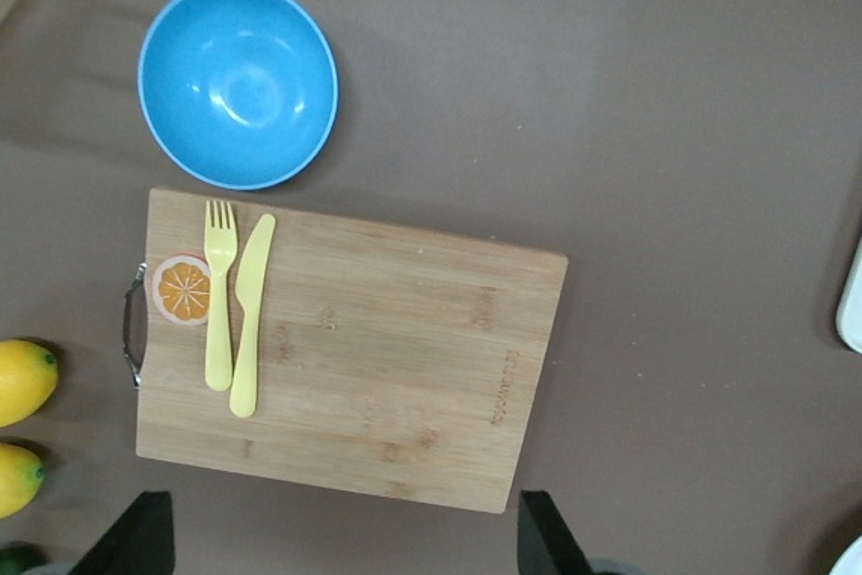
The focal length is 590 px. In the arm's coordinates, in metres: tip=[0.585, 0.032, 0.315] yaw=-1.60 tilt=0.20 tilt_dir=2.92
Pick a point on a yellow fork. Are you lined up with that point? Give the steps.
Yellow fork: pixel (219, 216)
Going straight down, the gripper lands at: (385, 251)
Error right in the image ≈ -0.126 m
Error up in the image ≈ 0.029 m
Image right, in the arm's axes = (cos(yaw), sin(yaw)) = (cos(-1.60), sin(-1.60)) = (-0.029, -1.000)
Image up, in the arm's axes = (-sin(yaw), cos(yaw)) = (1.000, -0.029)
Move = error right × image right + error up × image up = -0.126 × (-0.029, -1.000) + 0.029 × (1.000, -0.029) = (0.033, 0.125) m
Target = tip + move = (0.585, 0.032) + (0.033, 0.125) = (0.618, 0.157) m
Length of the move = √(0.033² + 0.125²) = 0.129 m
Lined up (within 0.02 m)? 0.129 ≥ 0.02, so no
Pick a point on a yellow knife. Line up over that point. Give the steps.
Yellow knife: pixel (249, 284)
Going straight down, the gripper lands at: (385, 251)
Error right in the image ≈ -0.107 m
Error up in the image ≈ -0.025 m
Image right, in the arm's axes = (cos(yaw), sin(yaw)) = (cos(-1.60), sin(-1.60)) = (-0.029, -1.000)
Image up, in the arm's axes = (-sin(yaw), cos(yaw)) = (1.000, -0.029)
Move = error right × image right + error up × image up = -0.107 × (-0.029, -1.000) + (-0.025) × (1.000, -0.029) = (-0.022, 0.108) m
Target = tip + move = (0.585, 0.032) + (-0.022, 0.108) = (0.563, 0.140) m
Length of the move = √((-0.022)² + 0.108²) = 0.110 m
Lined up before moving (within 0.02 m)? 0.110 ≥ 0.02, so no
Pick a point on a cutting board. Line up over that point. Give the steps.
Cutting board: pixel (406, 335)
Going straight down, the gripper lands at: (385, 251)
Error right in the image ≈ 0.016 m
Error up in the image ≈ -0.070 m
Image right, in the arm's axes = (cos(yaw), sin(yaw)) = (cos(-1.60), sin(-1.60)) = (-0.029, -1.000)
Image up, in the arm's axes = (-sin(yaw), cos(yaw)) = (1.000, -0.029)
Move = error right × image right + error up × image up = 0.016 × (-0.029, -1.000) + (-0.070) × (1.000, -0.029) = (-0.070, -0.014) m
Target = tip + move = (0.585, 0.032) + (-0.070, -0.014) = (0.515, 0.018) m
Length of the move = √((-0.070)² + (-0.014)²) = 0.071 m
Lined up before moving (within 0.02 m)? 0.071 ≥ 0.02, so no
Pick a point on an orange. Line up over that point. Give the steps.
Orange: pixel (183, 276)
Going straight down, the gripper lands at: (385, 251)
Error right in the image ≈ -0.160 m
Error up in the image ≈ -0.019 m
Image right, in the arm's axes = (cos(yaw), sin(yaw)) = (cos(-1.60), sin(-1.60)) = (-0.029, -1.000)
Image up, in the arm's axes = (-sin(yaw), cos(yaw)) = (1.000, -0.029)
Move = error right × image right + error up × image up = -0.160 × (-0.029, -1.000) + (-0.019) × (1.000, -0.029) = (-0.014, 0.161) m
Target = tip + move = (0.585, 0.032) + (-0.014, 0.161) = (0.571, 0.193) m
Length of the move = √((-0.014)² + 0.161²) = 0.162 m
Lined up before moving (within 0.02 m)? 0.162 ≥ 0.02, so no
